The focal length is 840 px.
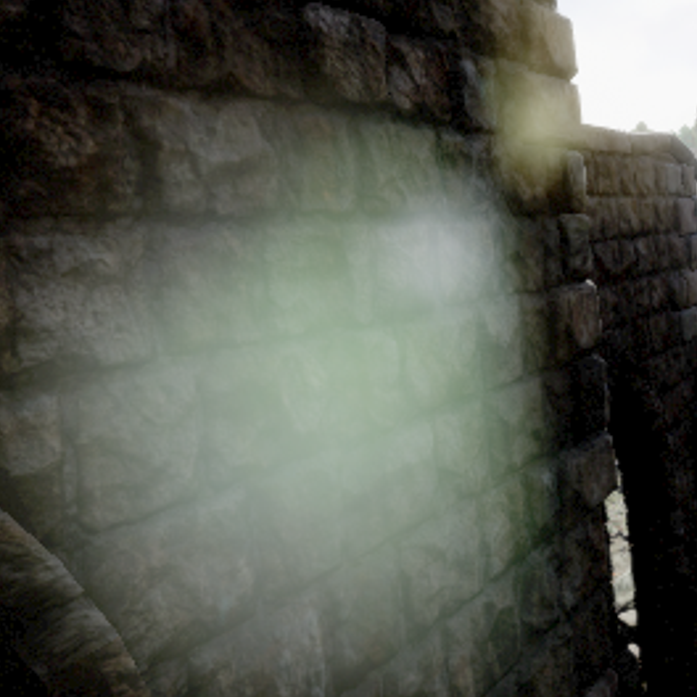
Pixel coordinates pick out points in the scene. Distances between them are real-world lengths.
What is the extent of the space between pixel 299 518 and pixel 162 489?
58 cm

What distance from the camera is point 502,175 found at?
413 centimetres

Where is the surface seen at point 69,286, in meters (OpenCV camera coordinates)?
(-0.72, -0.19, 2.43)

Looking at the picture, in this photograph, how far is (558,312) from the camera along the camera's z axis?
4445 mm

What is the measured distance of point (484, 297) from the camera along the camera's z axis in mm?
3985

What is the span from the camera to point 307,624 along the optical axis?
3128 mm

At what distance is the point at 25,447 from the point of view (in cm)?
236

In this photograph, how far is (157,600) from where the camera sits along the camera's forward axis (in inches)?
105

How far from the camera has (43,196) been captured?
2358 millimetres

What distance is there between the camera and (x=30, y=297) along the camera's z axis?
235cm

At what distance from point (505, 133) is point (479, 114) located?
26cm

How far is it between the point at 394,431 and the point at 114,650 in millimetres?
1316

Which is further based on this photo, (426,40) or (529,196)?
(529,196)

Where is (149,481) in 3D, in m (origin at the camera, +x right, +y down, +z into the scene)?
(-0.54, 0.35, 2.64)

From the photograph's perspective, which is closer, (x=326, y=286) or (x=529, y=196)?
(x=326, y=286)

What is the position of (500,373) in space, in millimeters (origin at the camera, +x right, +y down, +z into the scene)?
(737, 110, 4082)

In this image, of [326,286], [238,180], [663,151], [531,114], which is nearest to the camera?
[238,180]

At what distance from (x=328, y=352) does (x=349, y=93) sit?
97cm

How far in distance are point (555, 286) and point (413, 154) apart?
1.39 meters

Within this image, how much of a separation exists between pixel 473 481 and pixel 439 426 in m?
0.37

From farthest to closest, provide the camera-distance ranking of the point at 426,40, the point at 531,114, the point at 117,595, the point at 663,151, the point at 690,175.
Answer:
the point at 690,175, the point at 663,151, the point at 531,114, the point at 426,40, the point at 117,595

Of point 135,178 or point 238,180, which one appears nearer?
point 135,178

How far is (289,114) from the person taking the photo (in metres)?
3.01
